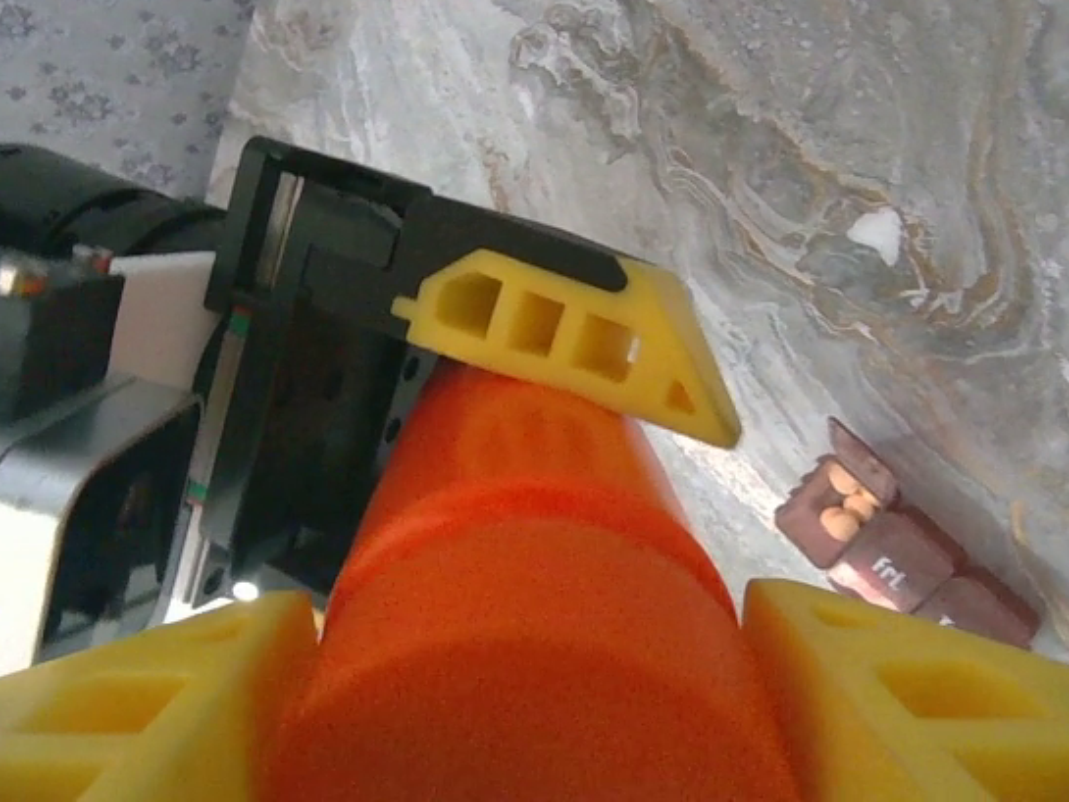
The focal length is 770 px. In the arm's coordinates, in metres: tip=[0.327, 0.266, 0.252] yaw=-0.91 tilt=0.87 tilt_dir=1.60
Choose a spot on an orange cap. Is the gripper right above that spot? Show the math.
Orange cap: pixel (516, 628)
Where the gripper would land: (997, 438)
Offset right in the image ~ 0.017 m (measured parallel to the ground, though from here the point appears left of the landing spot)
Offset up in the image ~ 0.009 m (measured parallel to the ground, though from here the point appears below the landing spot)
Image right, in the arm's axes = (cos(yaw), sin(yaw)) = (cos(-0.91), sin(-0.91)) = (0.614, -0.790)
Image up, in the arm's axes = (-sin(yaw), cos(yaw)) = (0.790, 0.614)
Move = offset right * image right + offset up * image up = 0.017 * (0.614, -0.790) + 0.009 * (0.790, 0.614) = (0.018, -0.008) m
Goal = tip + move = (0.327, 0.266) + (0.018, -0.008) = (0.345, 0.258) m
Distance to move = sqrt(0.018**2 + (-0.008)**2) = 0.01970 m
Lined up (within 0.02 m)? 0.01970 < 0.02, so yes
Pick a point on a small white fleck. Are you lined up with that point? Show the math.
Small white fleck: pixel (873, 236)
Where the gripper would land: (997, 438)
Offset right in the image ~ -0.038 m
Offset up in the image ~ 0.075 m
Image right, in the arm's axes = (cos(yaw), sin(yaw)) = (cos(-0.91), sin(-0.91)) = (0.614, -0.790)
Image up, in the arm's axes = (-sin(yaw), cos(yaw)) = (0.790, 0.614)
Move = offset right * image right + offset up * image up = -0.038 * (0.614, -0.790) + 0.075 * (0.790, 0.614) = (0.036, 0.076) m
Goal = tip + move = (0.327, 0.266) + (0.036, 0.076) = (0.363, 0.342) m
Distance to move = sqrt(0.036**2 + 0.076**2) = 0.084 m
Lined up (within 0.02 m)? 0.084 >= 0.02, so no
